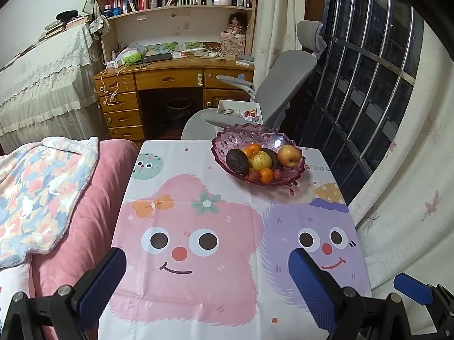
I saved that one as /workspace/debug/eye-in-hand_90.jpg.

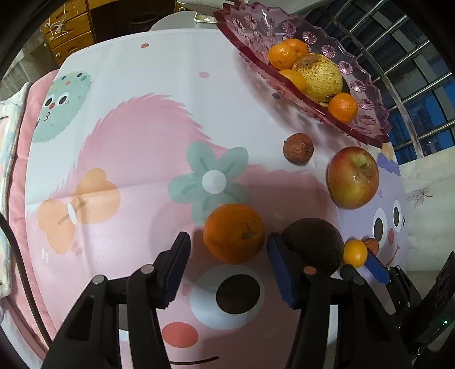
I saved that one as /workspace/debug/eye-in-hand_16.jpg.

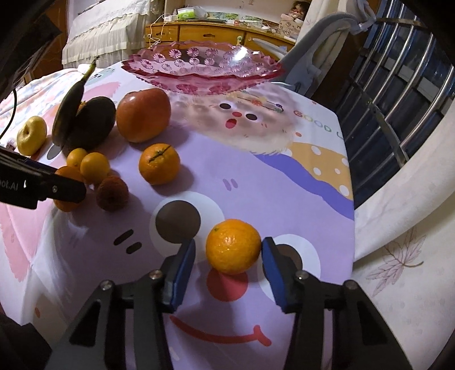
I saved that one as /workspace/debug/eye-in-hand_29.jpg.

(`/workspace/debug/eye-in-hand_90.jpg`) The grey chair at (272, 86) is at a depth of thirty-two inches.
